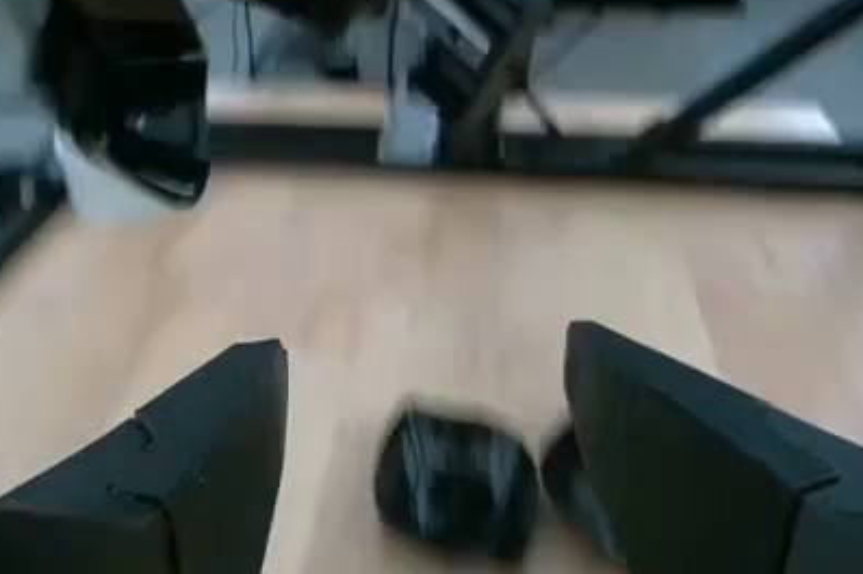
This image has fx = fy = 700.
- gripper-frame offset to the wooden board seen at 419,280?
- Right: 38 mm / down: 170 mm / forward: 399 mm.
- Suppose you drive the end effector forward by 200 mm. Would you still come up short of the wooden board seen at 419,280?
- Yes.
